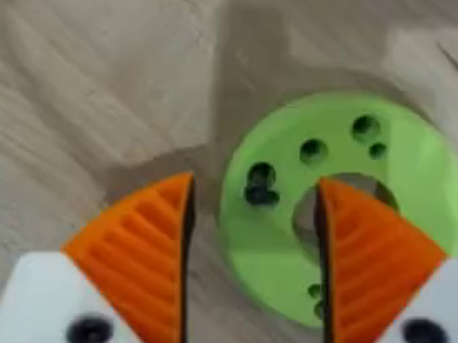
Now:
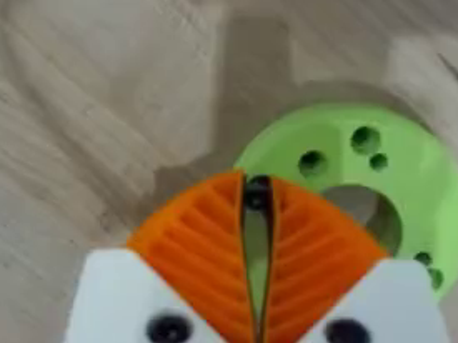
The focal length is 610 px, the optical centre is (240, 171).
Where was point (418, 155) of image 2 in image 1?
[417, 145]
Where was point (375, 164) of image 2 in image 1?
[374, 152]
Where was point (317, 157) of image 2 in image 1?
[317, 145]
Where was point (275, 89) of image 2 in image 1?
[276, 77]
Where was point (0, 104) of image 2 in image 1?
[3, 87]
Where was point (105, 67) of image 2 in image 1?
[108, 52]
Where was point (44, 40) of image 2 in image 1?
[47, 25]
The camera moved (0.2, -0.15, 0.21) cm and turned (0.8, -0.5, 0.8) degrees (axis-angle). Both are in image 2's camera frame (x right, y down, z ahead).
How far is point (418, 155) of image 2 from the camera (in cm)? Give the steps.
Same point in image 1: (417, 145)
Lens distortion: small
With the camera's turn undone = (417, 145) rotated by (-0.8, 0.5, -0.8) degrees = (422, 151)
Shift in x = 422 - 418 = 4 px, too small to triangulate
Depth: about 20.6 cm
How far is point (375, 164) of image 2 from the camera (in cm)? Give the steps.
Same point in image 1: (374, 152)
Lens distortion: small
With the camera's turn undone = (374, 152) rotated by (-0.8, 0.5, -0.8) degrees = (379, 159)
Shift in y = 159 - 164 = -5 px, too small to triangulate
Depth: about 21.0 cm
